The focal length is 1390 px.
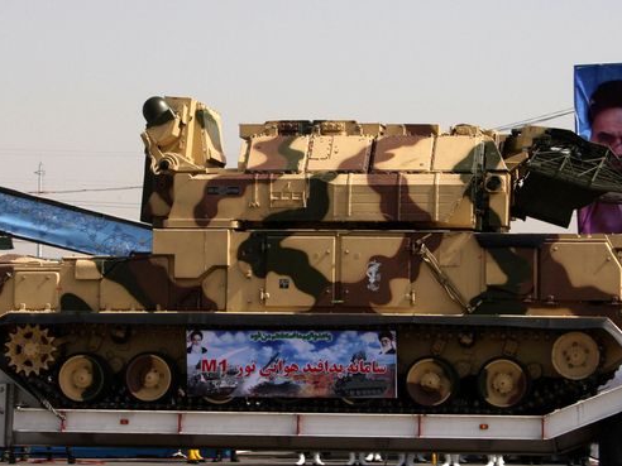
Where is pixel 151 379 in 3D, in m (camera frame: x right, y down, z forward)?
(-2.29, 2.10, 19.96)

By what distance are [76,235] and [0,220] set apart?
1663 mm

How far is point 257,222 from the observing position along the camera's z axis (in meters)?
20.1

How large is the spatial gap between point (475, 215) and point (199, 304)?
163 inches

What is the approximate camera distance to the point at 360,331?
19351 millimetres

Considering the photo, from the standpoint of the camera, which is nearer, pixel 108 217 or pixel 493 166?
pixel 493 166

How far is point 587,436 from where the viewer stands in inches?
759

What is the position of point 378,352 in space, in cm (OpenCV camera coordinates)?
(94, 168, 1938)

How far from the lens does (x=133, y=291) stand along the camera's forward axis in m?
19.9

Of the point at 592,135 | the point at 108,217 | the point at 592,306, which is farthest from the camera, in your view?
the point at 592,135

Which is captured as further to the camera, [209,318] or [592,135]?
[592,135]

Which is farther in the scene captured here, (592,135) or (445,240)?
(592,135)

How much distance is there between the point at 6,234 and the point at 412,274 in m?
14.3

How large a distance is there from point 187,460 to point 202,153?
9.43 metres

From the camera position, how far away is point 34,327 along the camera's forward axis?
65.4 feet

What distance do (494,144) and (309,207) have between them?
2.94m

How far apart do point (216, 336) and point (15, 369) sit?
2.98 m

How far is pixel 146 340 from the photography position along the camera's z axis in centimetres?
2018

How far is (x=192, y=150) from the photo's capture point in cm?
2137

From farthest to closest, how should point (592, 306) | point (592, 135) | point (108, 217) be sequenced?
point (592, 135), point (108, 217), point (592, 306)

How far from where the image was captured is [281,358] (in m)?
19.5

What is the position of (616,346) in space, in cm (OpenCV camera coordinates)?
(421, 157, 1909)

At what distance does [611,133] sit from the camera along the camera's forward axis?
38.7 metres
